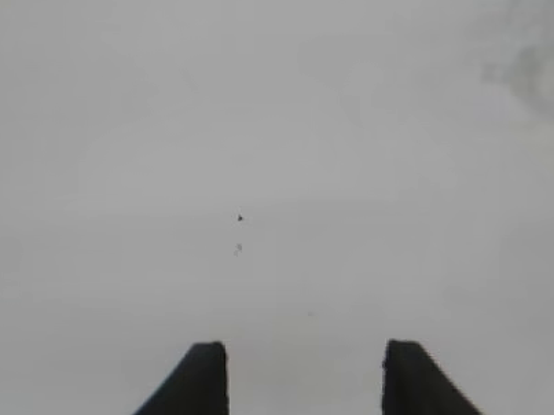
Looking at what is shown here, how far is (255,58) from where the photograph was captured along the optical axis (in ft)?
1.580

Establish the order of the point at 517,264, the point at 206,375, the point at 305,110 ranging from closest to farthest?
1. the point at 206,375
2. the point at 517,264
3. the point at 305,110

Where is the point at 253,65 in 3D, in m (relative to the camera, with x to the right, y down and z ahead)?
(-0.015, -0.095, 0.479)

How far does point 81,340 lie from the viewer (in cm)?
38.4

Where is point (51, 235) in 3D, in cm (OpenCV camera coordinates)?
(-13.2, 1.7, 42.5)

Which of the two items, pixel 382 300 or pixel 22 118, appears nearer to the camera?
pixel 382 300

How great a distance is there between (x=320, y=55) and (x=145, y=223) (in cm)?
16.2

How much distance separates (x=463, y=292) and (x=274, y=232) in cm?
11.0

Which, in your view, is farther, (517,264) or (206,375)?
(517,264)

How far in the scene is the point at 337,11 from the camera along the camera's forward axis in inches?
19.46

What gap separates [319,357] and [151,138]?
185 mm

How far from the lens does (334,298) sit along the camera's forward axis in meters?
0.375

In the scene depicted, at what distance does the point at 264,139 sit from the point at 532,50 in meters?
0.179

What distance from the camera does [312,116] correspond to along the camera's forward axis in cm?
44.7

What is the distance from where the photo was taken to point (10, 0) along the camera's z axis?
552 millimetres

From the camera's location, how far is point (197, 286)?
392 millimetres

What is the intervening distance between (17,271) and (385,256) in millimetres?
211

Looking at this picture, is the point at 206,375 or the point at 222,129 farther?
the point at 222,129

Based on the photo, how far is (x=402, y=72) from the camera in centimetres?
45.6

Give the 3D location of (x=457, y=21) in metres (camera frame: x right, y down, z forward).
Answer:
(0.120, -0.123, 0.473)

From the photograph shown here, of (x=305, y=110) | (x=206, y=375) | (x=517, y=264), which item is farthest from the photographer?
(x=305, y=110)

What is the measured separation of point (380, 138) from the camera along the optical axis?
430 mm

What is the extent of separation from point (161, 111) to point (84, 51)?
87mm
